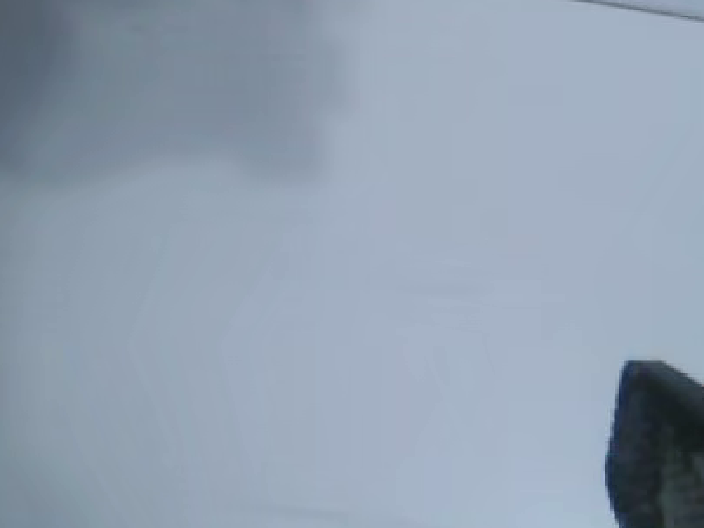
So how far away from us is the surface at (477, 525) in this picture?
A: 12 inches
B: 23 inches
A

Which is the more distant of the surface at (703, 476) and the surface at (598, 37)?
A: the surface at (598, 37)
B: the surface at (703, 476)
A

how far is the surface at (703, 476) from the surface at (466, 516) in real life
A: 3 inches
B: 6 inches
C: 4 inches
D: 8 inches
D

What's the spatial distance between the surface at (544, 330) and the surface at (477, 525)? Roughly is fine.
3 inches

